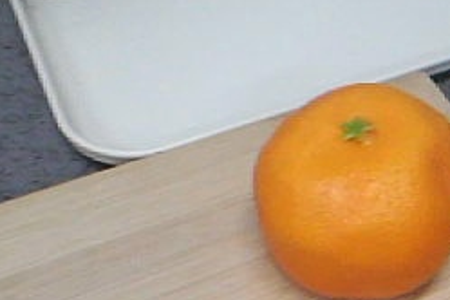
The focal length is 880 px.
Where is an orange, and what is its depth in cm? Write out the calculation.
Pixel: (362, 187)
Edges: (362, 84), (362, 299)
Size in pixels = 299 - 84 = 215 px
True size: about 7.2 cm
Depth = focal length * true size / size in pixels = 880 * 7.2 / 215 = 29.5 cm
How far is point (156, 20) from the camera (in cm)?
41.9
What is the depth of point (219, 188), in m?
0.338
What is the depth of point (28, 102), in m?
0.388
